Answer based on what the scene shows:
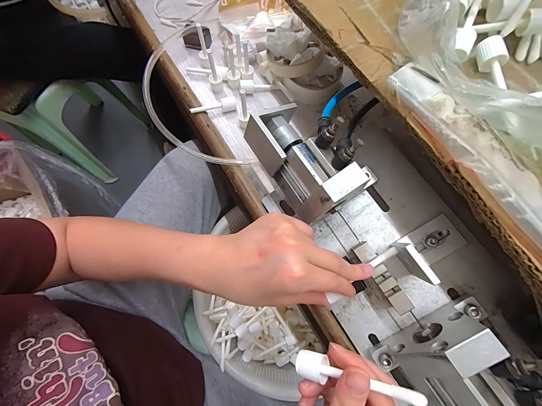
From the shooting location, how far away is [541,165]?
182mm

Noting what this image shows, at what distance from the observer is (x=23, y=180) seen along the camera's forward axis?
2.326ft

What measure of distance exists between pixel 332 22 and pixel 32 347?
0.38 metres

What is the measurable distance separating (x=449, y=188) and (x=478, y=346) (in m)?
0.19

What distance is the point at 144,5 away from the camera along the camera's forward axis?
42.6cm

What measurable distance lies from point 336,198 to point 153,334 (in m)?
0.33

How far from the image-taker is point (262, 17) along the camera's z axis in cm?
35.7

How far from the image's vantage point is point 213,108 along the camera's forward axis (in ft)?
1.15

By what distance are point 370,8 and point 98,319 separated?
472mm

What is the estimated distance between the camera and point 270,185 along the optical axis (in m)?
0.33

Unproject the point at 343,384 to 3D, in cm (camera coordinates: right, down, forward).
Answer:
(4.6, 11.5, 15.4)

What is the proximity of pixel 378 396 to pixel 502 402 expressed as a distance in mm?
98

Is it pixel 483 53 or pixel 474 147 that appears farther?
pixel 483 53

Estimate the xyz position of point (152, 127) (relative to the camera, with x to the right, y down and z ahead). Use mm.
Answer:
(-550, -350, 1131)

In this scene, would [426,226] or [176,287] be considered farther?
[176,287]

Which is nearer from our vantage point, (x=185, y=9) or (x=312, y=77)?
(x=312, y=77)

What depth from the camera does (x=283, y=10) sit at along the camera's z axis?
1.328 ft

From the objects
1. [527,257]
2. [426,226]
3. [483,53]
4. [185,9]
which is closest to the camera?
[527,257]

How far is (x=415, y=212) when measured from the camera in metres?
0.26

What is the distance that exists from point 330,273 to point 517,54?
0.25 meters

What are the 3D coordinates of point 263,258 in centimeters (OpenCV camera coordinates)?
(-0.6, 4.1, 18.2)

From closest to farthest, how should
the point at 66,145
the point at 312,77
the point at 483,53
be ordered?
the point at 483,53
the point at 312,77
the point at 66,145

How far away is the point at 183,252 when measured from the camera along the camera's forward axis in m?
0.21
